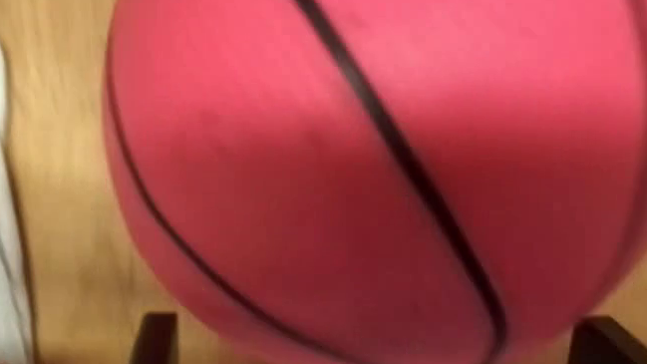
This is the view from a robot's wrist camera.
Q: depth from camera for the point at column 583, row 322
Measure in millimeters.
A: 158 mm.
Q: What's the camera's distance to the point at column 58, row 26, in millimeters?
A: 225 mm.
Q: Report the depth value at the point at column 138, row 264. Measure in millimeters.
A: 224 mm.
Q: Depth to the point at column 77, row 214, please. Measure in millimeters.
A: 224 mm.
Q: Depth estimate for the point at column 82, row 348, please. Measure in millimeters.
A: 223 mm.
